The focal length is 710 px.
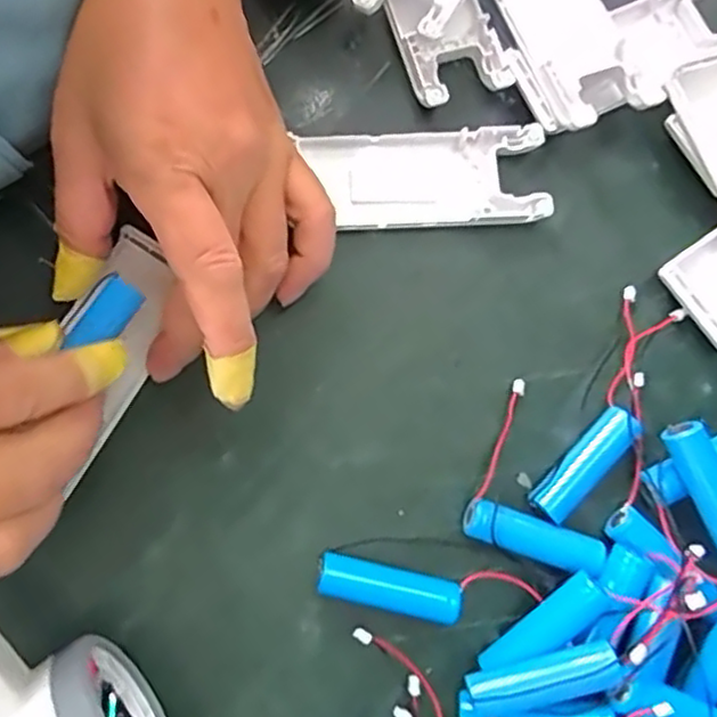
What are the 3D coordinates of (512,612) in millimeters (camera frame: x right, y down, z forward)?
(55, 92, 280)

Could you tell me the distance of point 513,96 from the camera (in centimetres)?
30.2

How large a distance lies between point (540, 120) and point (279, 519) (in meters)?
0.191

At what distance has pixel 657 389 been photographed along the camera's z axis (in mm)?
300

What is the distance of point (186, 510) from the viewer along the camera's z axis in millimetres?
270

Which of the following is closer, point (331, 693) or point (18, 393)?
point (18, 393)

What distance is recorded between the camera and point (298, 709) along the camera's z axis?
267 mm

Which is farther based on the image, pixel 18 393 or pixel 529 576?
pixel 529 576

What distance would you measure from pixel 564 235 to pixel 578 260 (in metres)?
0.012

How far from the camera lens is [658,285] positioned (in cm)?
30.2

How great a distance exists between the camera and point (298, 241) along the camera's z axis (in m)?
0.257

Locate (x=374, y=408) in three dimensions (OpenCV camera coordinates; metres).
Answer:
(0.005, 0.019, 0.284)

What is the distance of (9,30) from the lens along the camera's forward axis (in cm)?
21.0

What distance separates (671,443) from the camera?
274mm

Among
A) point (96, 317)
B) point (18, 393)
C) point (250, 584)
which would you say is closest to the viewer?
point (18, 393)

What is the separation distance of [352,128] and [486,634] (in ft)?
0.666

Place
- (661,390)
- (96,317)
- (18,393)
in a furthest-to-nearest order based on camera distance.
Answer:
(661,390)
(96,317)
(18,393)

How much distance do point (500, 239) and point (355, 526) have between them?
128 millimetres

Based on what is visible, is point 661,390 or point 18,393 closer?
point 18,393

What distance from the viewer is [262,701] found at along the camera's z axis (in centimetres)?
26.6

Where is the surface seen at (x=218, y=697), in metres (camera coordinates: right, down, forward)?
(-0.051, 0.120, 0.263)

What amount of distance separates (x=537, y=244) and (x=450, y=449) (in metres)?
0.091

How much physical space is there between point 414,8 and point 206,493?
214 millimetres
